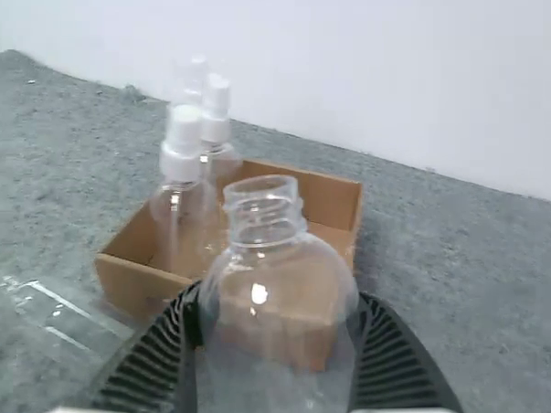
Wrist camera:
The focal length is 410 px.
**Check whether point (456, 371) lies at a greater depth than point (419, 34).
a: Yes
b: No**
b

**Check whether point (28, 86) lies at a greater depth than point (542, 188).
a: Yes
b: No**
a

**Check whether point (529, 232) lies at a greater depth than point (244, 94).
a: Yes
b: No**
b

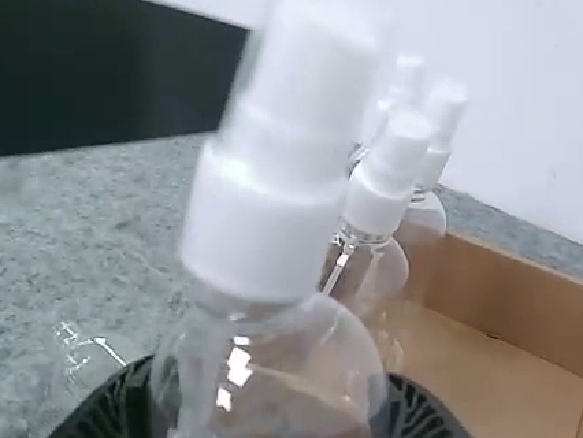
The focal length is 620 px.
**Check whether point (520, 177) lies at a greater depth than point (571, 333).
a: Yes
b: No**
a

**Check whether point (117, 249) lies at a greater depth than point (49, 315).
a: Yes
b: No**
a

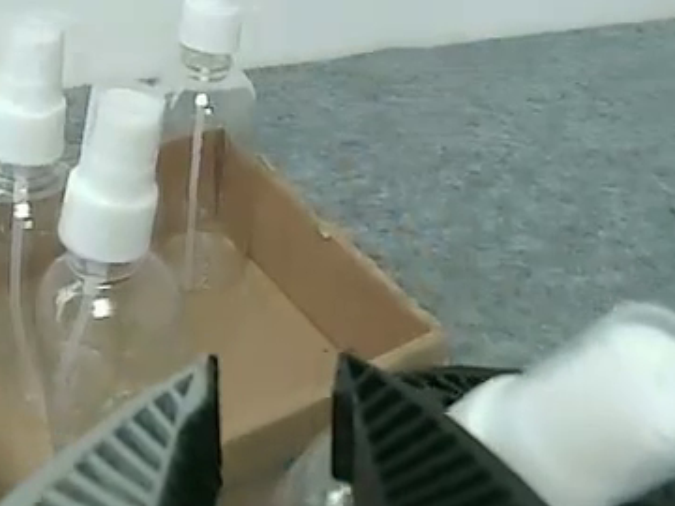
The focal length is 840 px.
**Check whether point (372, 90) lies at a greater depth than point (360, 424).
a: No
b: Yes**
b

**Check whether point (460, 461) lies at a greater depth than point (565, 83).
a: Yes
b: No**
b

